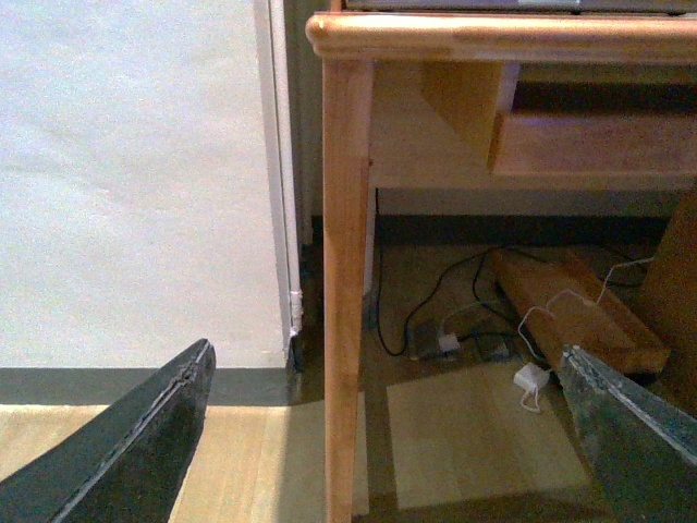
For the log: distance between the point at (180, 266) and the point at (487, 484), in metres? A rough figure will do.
0.69 metres

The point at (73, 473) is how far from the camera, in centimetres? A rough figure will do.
6 centimetres

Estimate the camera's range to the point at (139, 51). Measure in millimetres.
577 millimetres

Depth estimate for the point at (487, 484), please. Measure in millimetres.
813 millimetres

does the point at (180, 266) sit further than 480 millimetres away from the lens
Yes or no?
Yes

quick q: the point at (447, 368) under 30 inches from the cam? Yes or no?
No

